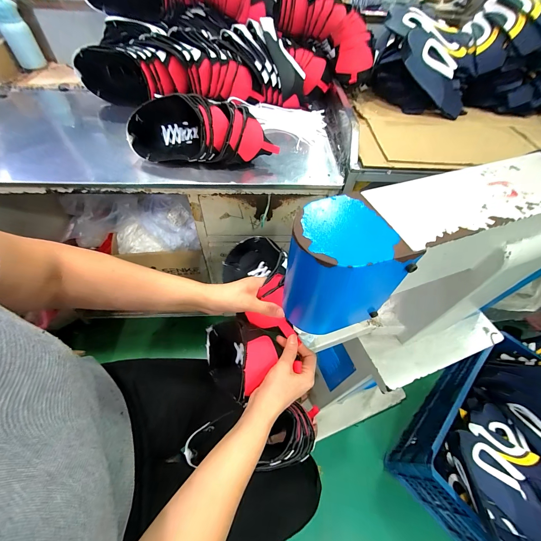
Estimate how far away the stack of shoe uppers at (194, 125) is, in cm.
59.9
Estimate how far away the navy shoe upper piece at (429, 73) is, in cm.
76.1
